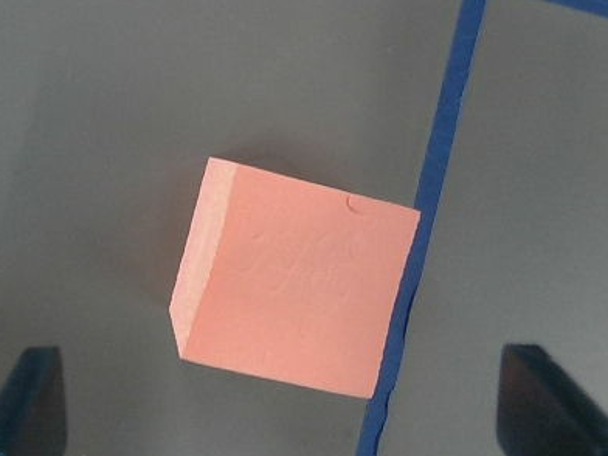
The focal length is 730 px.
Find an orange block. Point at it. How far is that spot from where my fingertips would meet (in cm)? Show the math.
Where the fingertips would meet: pixel (278, 368), depth: about 15.9 cm
Orange block: pixel (292, 267), depth: about 21.7 cm
Ahead = object depth - fingertip depth = 21.7 - 15.9 = 5.8 cm
Right of the fingertips: about 0.8 cm
Down from the fingertips: about -1.6 cm
Total distance = sqrt(ahead^2 + right^2 + down^2) = sqrt(5.8^2 + 0.8^2 + (-1.6)^2) = 6.1 cm
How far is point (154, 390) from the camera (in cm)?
27.5
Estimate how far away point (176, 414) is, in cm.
27.7
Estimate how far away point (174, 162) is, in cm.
27.0
